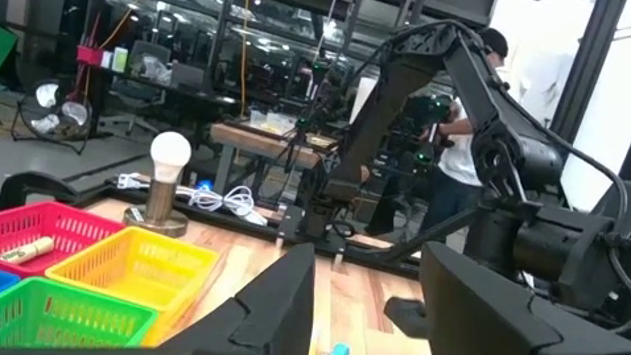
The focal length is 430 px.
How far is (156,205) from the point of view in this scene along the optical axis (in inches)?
26.39

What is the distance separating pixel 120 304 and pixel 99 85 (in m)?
4.20

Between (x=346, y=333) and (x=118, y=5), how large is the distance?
4.21m

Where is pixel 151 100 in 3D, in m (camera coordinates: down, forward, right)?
(-0.714, 4.080, -1.535)

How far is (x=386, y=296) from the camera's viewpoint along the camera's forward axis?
65.8 cm

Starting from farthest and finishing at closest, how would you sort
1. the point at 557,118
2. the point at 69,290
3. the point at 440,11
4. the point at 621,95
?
1. the point at 440,11
2. the point at 621,95
3. the point at 557,118
4. the point at 69,290

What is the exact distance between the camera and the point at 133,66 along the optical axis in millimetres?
3908

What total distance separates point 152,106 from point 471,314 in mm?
4344

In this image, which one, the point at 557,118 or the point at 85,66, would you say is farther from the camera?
the point at 85,66

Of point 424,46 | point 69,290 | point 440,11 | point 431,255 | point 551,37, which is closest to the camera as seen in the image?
point 431,255

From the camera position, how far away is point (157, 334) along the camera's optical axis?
0.39m

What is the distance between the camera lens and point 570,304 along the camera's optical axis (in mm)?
319

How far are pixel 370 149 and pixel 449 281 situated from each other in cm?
62.1

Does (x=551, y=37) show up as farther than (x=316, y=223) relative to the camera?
Yes

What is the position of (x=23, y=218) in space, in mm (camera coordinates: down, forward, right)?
(48, 502, -337)

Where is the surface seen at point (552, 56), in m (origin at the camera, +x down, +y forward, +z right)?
(-1.072, 3.695, 2.094)

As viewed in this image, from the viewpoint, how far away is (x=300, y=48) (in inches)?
161.42

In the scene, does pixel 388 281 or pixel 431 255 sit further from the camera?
pixel 388 281

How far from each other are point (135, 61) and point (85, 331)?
3.99 meters

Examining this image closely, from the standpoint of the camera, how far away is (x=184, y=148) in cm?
66.5

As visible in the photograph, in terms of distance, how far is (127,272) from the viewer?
1.687 feet

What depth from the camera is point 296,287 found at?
7.8cm

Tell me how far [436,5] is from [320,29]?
1.42m
